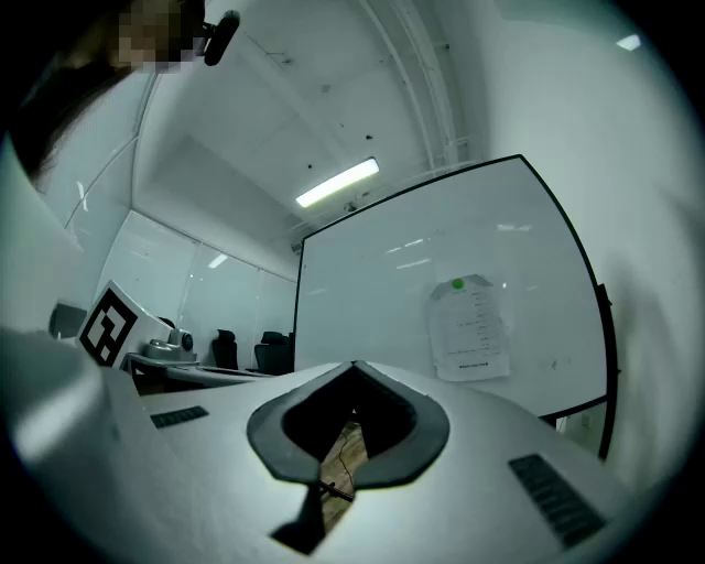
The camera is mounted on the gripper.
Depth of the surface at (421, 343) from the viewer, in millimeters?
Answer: Its depth is about 477 mm.
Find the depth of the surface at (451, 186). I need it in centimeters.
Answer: Maybe 57.0 cm.
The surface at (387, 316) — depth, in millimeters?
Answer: I'd say 569 mm.
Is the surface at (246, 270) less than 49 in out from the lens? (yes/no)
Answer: No
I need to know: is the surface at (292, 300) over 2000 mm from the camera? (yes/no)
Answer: Yes
